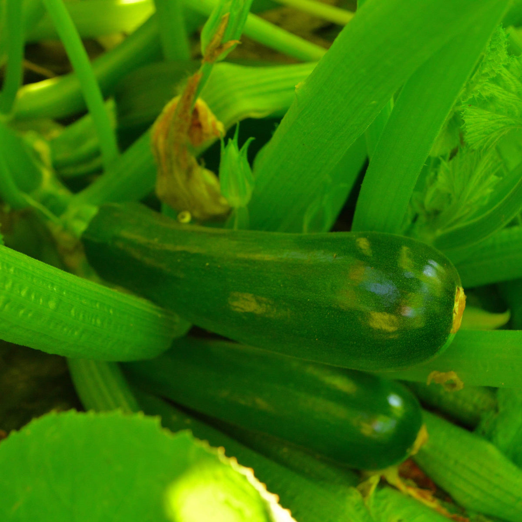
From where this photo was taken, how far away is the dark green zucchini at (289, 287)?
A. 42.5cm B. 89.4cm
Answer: A
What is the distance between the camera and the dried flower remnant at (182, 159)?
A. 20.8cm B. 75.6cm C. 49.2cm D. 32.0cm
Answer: C
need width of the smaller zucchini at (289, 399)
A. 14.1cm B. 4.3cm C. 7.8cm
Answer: B
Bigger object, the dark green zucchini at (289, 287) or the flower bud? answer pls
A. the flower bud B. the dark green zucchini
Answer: B
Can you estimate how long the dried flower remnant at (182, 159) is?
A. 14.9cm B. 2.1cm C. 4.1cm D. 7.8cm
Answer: D
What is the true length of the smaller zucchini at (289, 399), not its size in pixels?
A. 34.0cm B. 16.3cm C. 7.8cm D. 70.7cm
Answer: B
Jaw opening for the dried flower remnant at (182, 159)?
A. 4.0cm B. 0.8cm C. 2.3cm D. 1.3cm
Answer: A
